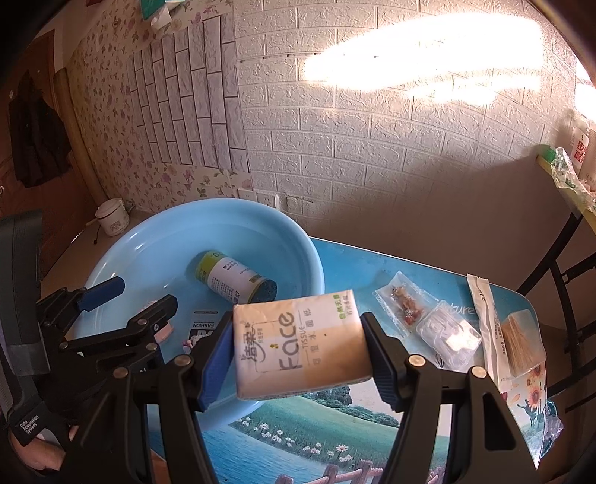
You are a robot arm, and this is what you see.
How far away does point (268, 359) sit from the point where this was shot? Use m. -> ~0.09 m
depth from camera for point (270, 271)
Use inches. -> ~10 in
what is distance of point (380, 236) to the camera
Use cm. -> ~74 cm
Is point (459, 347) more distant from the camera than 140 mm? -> Yes
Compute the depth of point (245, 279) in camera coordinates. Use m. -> ~0.23 m
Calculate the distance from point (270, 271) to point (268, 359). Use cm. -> ~16 cm
